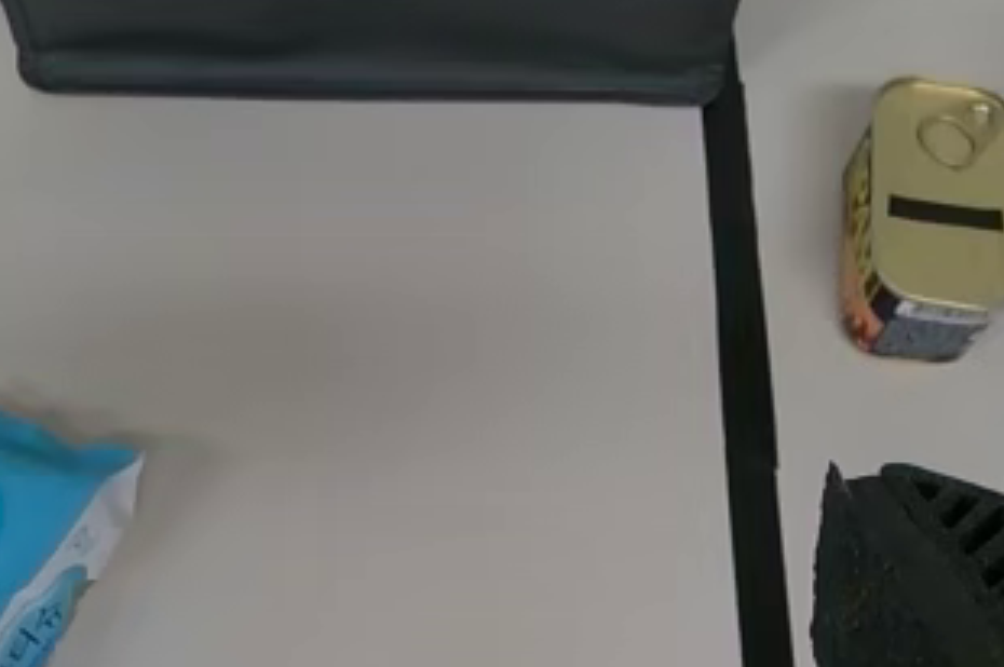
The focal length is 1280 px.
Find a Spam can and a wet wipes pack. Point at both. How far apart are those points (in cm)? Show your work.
Spam can: pixel (934, 189), depth ≈ 46.9 cm
Wet wipes pack: pixel (27, 503), depth ≈ 41.1 cm
Gap across the image ≈ 33.4 cm
Depth gap = 46.9 - 41.1 = 5.8 cm
Distance = √(gap across the image² + depth gap²) = √(33.4² + 5.8²) = 33.9 cm
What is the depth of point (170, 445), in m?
0.47
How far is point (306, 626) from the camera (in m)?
0.44
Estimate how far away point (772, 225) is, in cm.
51.5
